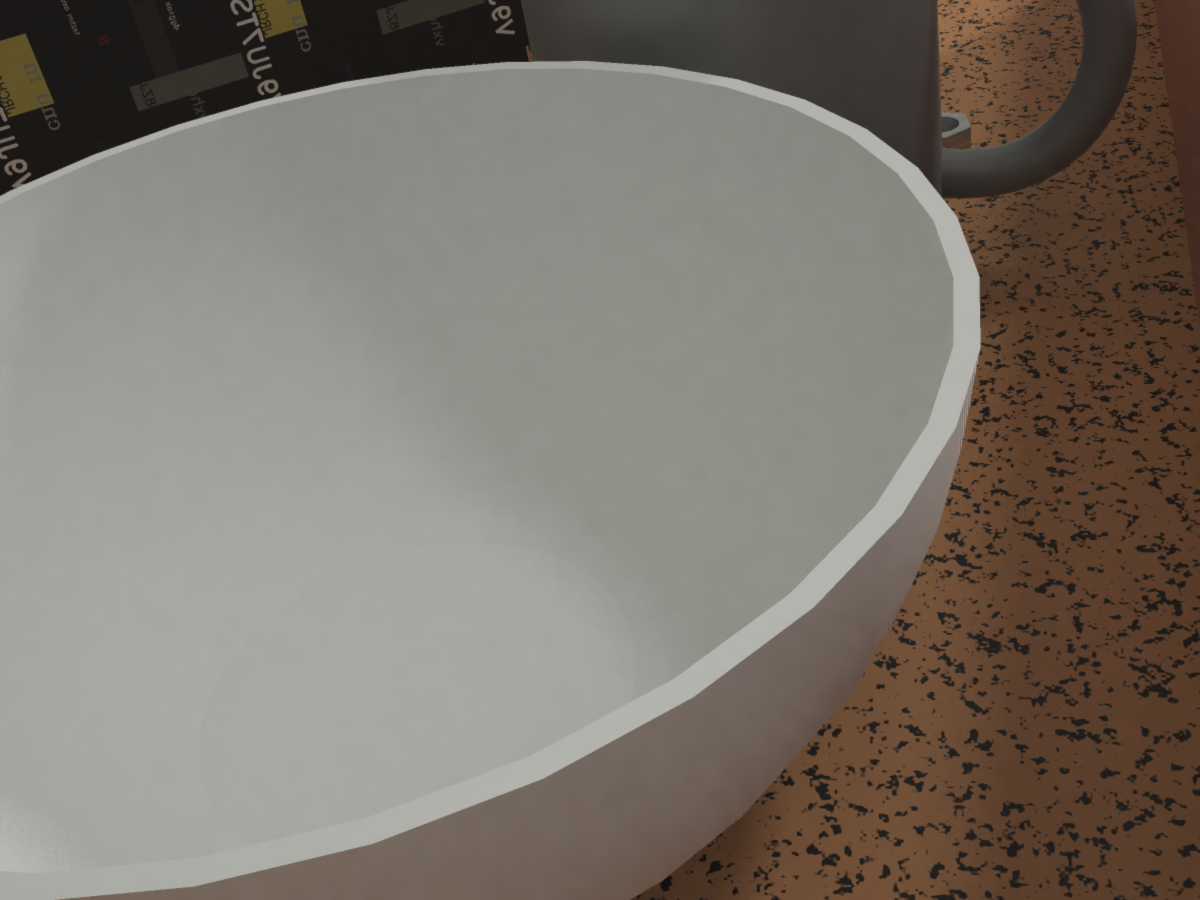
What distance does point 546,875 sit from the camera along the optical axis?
137 mm

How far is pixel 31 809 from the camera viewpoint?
0.210 m

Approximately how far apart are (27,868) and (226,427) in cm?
9.3

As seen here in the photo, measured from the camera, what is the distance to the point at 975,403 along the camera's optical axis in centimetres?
27.4

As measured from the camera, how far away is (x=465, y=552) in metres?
0.258

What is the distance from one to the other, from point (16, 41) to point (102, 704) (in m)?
0.187

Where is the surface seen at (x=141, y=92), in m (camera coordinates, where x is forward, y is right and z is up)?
(0.364, -0.113, 0.088)

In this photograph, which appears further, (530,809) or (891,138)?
(891,138)

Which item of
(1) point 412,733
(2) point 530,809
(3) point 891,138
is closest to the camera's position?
(2) point 530,809

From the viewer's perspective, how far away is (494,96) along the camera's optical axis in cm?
25.9

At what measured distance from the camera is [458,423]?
271 millimetres

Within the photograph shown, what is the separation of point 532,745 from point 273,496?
0.253 feet

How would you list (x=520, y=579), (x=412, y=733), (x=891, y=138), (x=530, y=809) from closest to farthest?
(x=530, y=809), (x=412, y=733), (x=520, y=579), (x=891, y=138)

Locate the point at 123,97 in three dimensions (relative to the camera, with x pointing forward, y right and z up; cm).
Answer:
(36.3, -11.7, 8.7)

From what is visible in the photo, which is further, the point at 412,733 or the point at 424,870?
the point at 412,733

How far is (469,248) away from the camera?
271 mm

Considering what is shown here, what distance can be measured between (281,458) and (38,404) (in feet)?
0.140

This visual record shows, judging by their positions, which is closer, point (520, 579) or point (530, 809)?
point (530, 809)

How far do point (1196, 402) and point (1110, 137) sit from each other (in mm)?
107

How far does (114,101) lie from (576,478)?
179 millimetres

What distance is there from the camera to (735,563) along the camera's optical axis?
0.232 meters

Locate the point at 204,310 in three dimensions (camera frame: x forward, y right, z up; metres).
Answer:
(0.268, -0.072, 0.025)

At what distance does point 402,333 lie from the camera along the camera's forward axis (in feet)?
0.899
